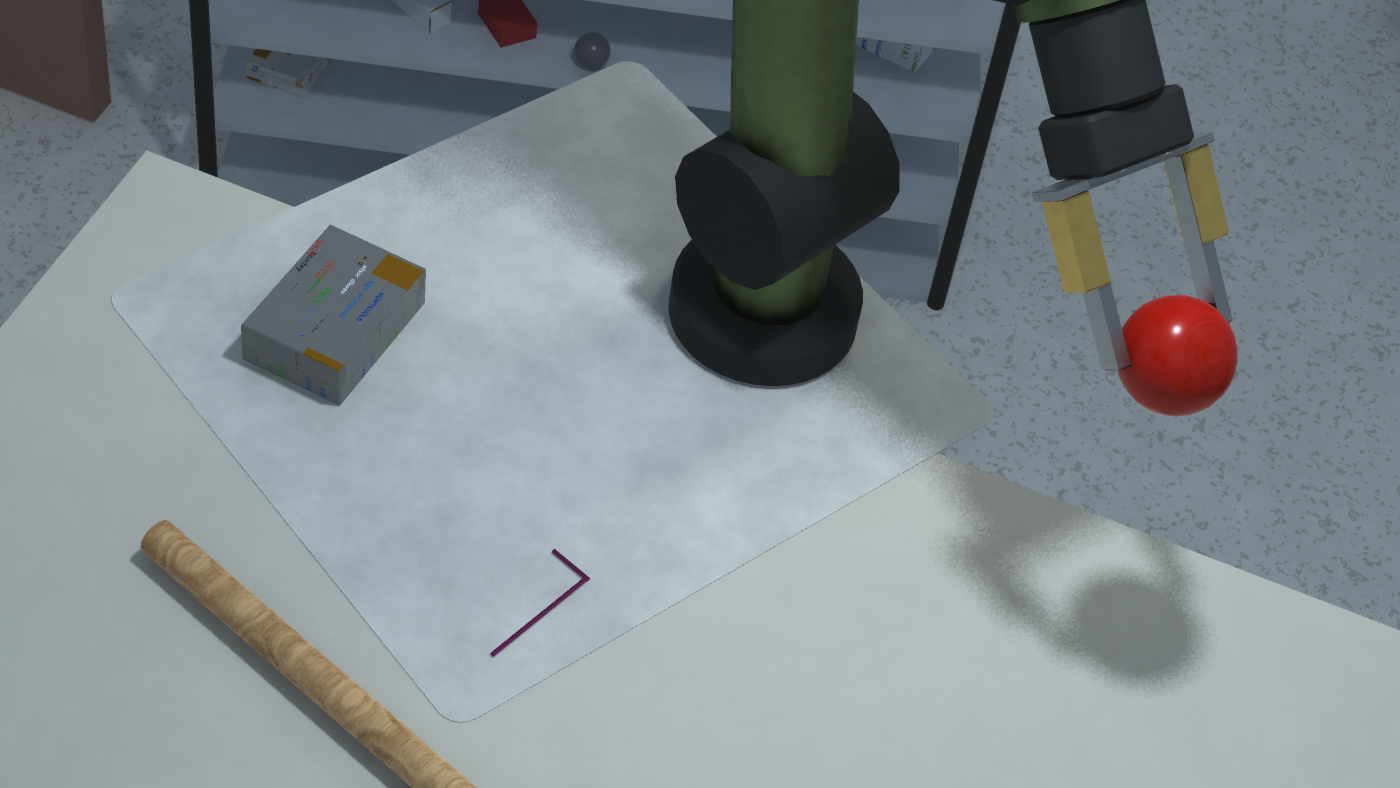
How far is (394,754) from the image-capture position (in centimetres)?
149.3

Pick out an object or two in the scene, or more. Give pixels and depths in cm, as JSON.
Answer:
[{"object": "hex key", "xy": [550, 606], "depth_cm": 159.5}]

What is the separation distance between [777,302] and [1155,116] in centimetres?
35.8

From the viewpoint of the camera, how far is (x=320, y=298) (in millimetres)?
1694

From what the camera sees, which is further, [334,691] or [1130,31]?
[334,691]

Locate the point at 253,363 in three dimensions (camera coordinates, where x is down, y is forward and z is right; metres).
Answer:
(-0.020, 1.697, -0.299)

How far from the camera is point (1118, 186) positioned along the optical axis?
3129mm

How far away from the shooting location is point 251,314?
5.508 ft

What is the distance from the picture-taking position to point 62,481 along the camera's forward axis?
5.317 ft

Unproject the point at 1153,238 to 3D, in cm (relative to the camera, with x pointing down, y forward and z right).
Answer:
(-18.9, 307.7, 55.1)

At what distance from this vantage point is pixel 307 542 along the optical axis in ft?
5.281

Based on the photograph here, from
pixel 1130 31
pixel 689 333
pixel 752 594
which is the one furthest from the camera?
pixel 689 333

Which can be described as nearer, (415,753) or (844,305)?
(415,753)

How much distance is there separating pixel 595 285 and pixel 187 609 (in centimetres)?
38.4

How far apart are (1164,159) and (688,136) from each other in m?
0.516

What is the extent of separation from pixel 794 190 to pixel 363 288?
0.306m

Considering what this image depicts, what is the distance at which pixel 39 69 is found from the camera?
2973 millimetres

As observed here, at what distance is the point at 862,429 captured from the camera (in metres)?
1.720
